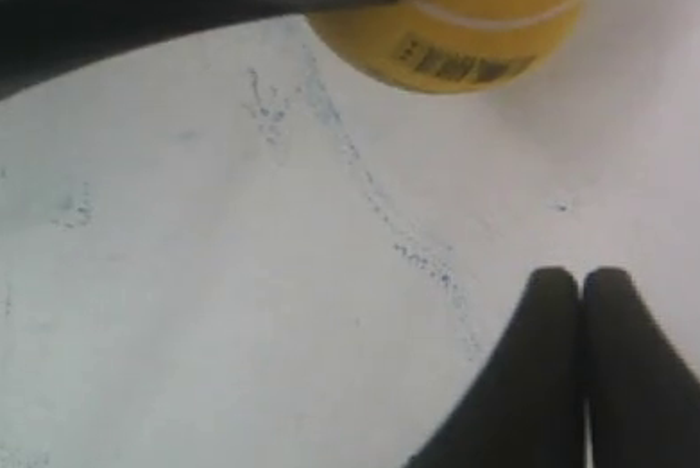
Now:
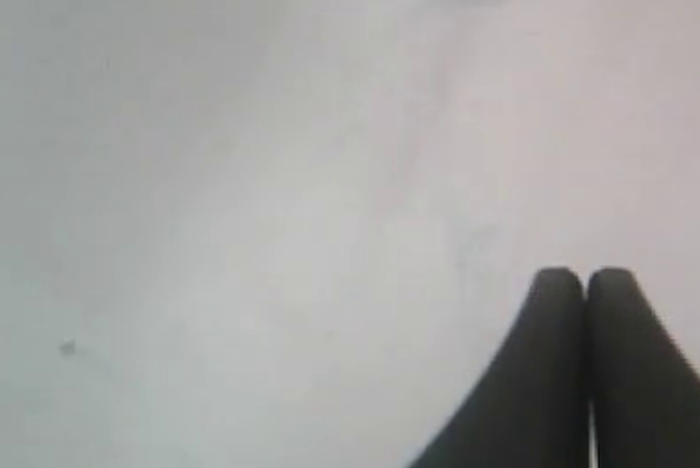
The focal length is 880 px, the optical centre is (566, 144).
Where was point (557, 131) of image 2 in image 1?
[111, 352]
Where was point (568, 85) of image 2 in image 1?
[127, 305]
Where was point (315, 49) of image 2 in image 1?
out of view
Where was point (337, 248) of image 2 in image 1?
out of view
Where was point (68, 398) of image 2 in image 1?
out of view
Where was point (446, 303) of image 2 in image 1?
out of view
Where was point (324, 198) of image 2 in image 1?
out of view
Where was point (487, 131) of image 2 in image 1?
[36, 347]
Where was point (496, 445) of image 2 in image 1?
on the gripper
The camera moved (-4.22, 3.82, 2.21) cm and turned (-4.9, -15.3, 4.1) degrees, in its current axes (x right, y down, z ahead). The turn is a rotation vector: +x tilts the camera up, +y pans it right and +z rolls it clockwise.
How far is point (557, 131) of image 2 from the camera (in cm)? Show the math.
Match in image 1: (111, 352)
Lens distortion: small
With the camera's turn undone = (111, 352) rotated by (4.9, 15.3, -4.1) degrees = (394, 279)
Disparity in x = 394 - 557 = -163 px
Pixels from centre = 394 - 566 = -172 px
Depth = (focal length * move right - pixels from centre * move ahead) / disparity = (880 * (-4.22) - (-172) * 2.21) / (-163) = (-3713.6 - (-380.12)) / (-163) = -3333.48 / (-163) = 20.5 cm
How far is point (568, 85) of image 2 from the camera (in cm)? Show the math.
Match in image 1: (127, 305)
Lens distortion: small
With the camera's turn undone = (127, 305) rotated by (4.9, 15.3, -4.1) degrees = (403, 237)
Disparity in x = 403 - 568 = -165 px
Pixels from centre = 403 - 566 = -163 px
Depth = (focal length * move right - pixels from centre * move ahead) / disparity = (880 * (-4.22) - (-163) * 2.21) / (-165) = (-3713.6 - (-360.23)) / (-165) = -3353.37 / (-165) = 20.3 cm
